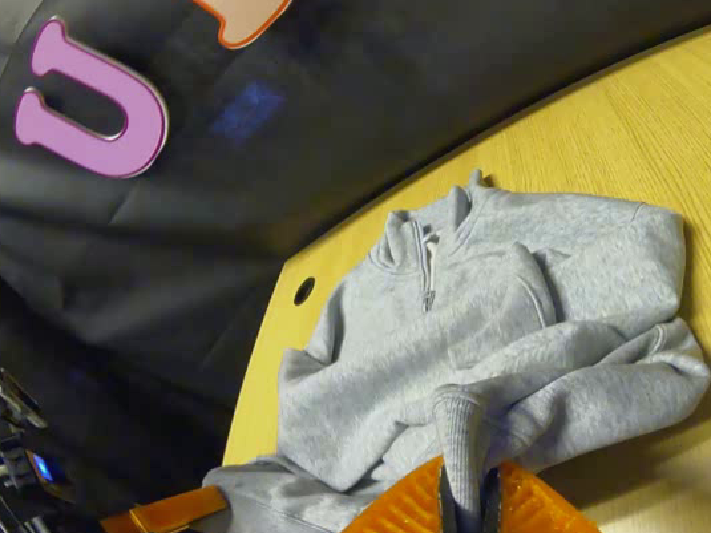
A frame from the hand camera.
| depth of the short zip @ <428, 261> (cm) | 47.1 |
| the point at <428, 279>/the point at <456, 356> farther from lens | point at <428, 279> |
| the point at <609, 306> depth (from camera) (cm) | 22.7 |
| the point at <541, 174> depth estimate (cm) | 42.2 |
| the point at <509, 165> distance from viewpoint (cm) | 47.7 |
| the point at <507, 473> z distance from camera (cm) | 11.9 |
